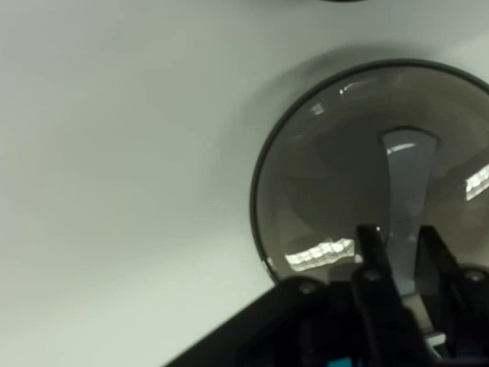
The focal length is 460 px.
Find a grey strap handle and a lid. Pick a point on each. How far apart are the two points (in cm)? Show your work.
Grey strap handle: at (409, 164), depth ≈ 16.5 cm
Lid: at (331, 177), depth ≈ 17.9 cm
Offset in the image plane ≈ 2.7 cm
Depth offset = 17.9 − 16.5 = 1.4 cm
Total distance = √(offset in the image plane² + depth offset²) = √(2.7² + 1.4²) = 3.0 cm
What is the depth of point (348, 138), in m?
0.175
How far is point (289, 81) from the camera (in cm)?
18.4
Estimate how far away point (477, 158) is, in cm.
17.4
